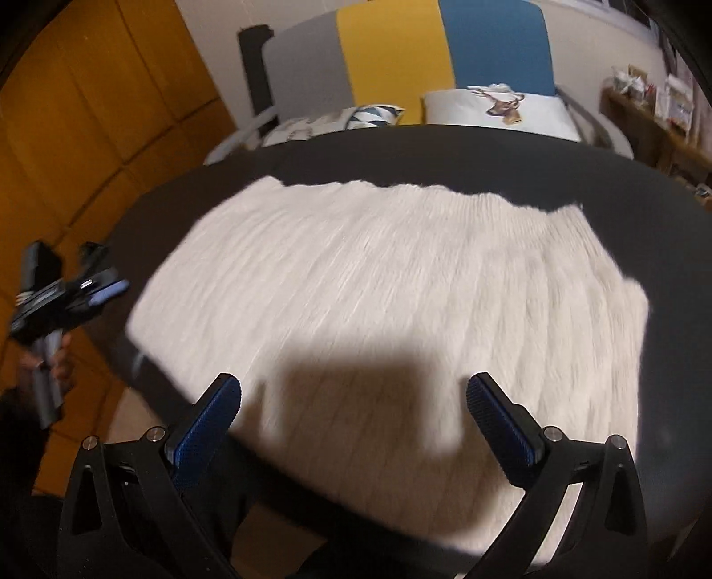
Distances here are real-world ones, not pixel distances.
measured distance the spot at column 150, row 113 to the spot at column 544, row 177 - 158.1 centimetres.
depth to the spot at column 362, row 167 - 37.2 centimetres.
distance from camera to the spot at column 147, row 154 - 91.7 centimetres.
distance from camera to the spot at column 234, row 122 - 134.3 centimetres.
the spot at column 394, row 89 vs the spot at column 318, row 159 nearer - The spot at column 318, row 159.
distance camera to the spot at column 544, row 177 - 26.5 centimetres.
